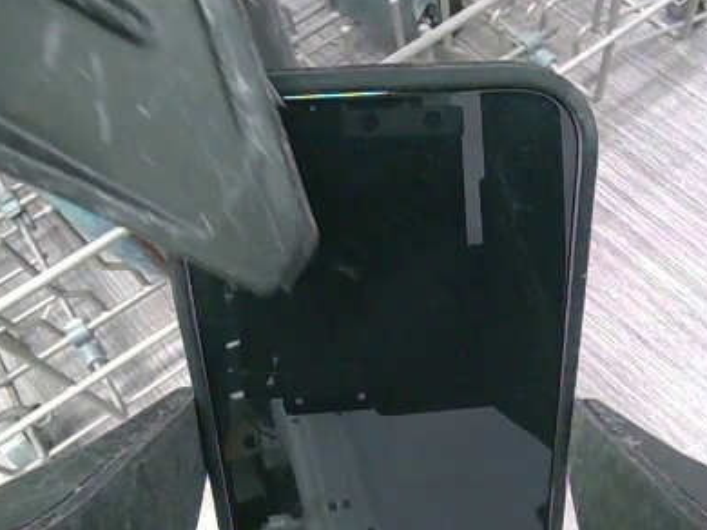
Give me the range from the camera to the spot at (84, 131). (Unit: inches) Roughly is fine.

roughly 4in

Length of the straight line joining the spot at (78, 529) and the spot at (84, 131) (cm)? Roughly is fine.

roughly 5cm

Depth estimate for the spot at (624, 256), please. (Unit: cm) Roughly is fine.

roughly 40cm

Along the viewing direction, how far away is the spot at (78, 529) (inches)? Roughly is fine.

roughly 3in

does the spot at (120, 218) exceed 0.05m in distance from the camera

yes

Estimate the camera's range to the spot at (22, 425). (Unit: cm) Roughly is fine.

roughly 33cm

